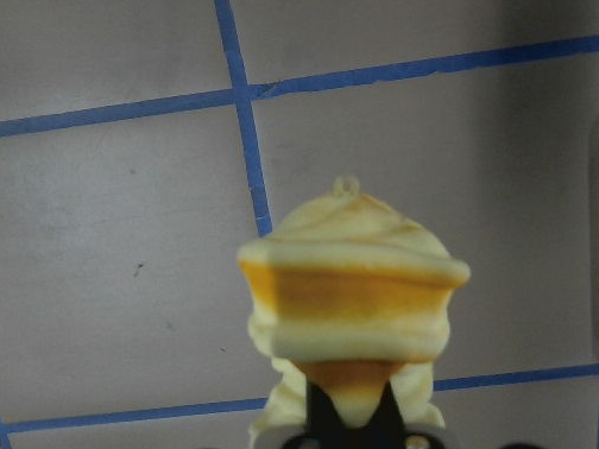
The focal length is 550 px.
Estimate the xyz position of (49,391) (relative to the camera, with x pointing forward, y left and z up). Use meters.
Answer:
(0.442, 0.197, -0.131)

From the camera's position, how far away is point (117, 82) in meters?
0.346

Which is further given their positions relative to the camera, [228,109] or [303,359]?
[228,109]

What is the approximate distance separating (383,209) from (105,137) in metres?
0.276

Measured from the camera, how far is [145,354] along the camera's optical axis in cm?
42.5

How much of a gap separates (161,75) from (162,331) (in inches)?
7.43

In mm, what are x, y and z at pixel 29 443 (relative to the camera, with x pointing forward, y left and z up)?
(463, 223, -181)

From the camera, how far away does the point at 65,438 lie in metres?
0.460

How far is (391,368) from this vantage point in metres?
0.127

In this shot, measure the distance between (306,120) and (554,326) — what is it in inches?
9.24

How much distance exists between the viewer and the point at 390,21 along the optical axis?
327mm

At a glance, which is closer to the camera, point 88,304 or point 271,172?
point 271,172

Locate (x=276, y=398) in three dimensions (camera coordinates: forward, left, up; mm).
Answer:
(135, 6, -42)

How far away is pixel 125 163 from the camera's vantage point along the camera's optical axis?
367 mm

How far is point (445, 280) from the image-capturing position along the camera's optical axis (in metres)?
0.124

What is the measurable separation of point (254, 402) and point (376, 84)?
10.22 inches

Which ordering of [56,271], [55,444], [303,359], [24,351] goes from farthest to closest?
[55,444]
[24,351]
[56,271]
[303,359]

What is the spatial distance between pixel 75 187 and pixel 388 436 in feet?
1.030

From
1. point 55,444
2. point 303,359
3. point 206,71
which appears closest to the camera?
point 303,359

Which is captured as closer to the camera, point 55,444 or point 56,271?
point 56,271

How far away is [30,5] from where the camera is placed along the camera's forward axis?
331 mm

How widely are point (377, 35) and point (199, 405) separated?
30.7 centimetres

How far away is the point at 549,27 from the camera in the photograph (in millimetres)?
324
